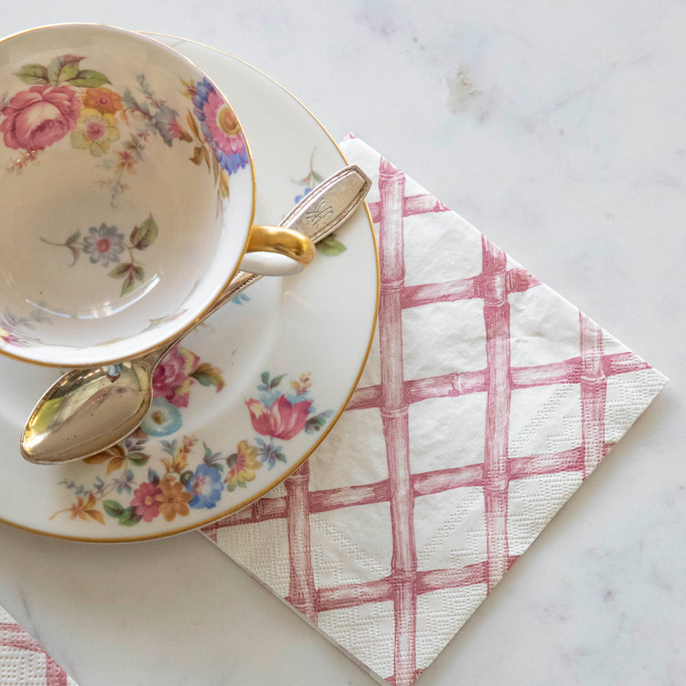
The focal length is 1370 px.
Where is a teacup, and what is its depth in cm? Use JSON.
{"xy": [80, 197], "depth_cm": 38.6}
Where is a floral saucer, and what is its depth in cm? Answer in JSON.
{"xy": [199, 386], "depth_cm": 40.0}
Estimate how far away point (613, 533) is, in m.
0.43
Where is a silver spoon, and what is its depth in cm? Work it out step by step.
Position in the image: (127, 384)
Endpoints: (25, 459), (366, 176)
Span in pixels = sqrt((366 - 25)^2 + (459 - 176)^2) = 443 px
Physical span ≈ 12.6 cm
Distance = focal length * physical span / span in pixels = 1370 * 12.6 / 443 = 39.0 cm
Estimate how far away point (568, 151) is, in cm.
43.9
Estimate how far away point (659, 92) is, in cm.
44.1
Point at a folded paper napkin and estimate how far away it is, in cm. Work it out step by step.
Position in the image: (439, 439)
Endpoints: (347, 652), (518, 268)
Span in pixels = sqrt((518 - 347)^2 + (652 - 268)^2) = 420 px
Physical span ≈ 12.9 cm
Distance = focal length * physical span / span in pixels = 1370 * 12.9 / 420 = 42.1 cm
